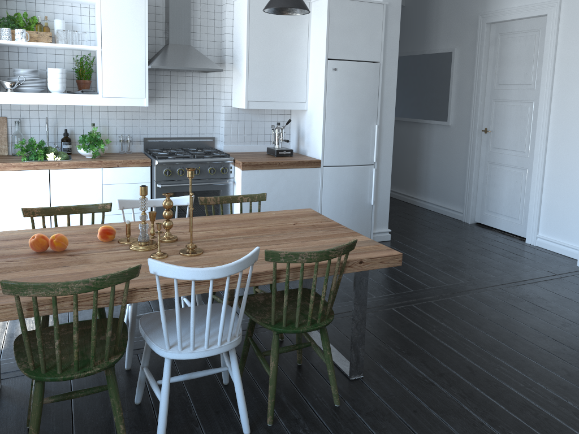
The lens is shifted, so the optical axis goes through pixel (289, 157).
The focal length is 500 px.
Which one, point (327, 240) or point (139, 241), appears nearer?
point (139, 241)

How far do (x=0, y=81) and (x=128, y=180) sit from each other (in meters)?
1.25

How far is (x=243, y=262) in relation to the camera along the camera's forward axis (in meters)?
2.00

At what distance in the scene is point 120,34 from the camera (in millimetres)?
4218

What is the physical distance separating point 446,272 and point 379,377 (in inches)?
73.0

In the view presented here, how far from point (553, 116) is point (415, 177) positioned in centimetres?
226

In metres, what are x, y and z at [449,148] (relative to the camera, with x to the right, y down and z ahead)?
(2.03, -0.11, 6.29)

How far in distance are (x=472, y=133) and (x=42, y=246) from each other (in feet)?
16.2

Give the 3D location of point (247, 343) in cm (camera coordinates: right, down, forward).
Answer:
(-22, 95, 254)

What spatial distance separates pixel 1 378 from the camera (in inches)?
99.5

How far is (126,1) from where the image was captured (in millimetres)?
4206

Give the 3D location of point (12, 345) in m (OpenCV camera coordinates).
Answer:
(-1.59, 1.08, 2.86)

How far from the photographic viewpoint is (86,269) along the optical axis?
2128 millimetres

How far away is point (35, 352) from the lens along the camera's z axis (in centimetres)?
196

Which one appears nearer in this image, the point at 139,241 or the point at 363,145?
the point at 139,241

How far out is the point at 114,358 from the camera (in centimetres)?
194

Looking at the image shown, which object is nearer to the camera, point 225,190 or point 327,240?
point 327,240

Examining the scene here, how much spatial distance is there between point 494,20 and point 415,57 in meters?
1.38

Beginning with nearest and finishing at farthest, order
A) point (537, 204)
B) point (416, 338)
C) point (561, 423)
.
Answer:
point (561, 423)
point (416, 338)
point (537, 204)

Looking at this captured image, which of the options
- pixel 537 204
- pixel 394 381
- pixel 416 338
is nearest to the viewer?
pixel 394 381

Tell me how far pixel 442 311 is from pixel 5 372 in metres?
2.71

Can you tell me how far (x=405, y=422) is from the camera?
2297 millimetres

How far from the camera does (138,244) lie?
2418mm
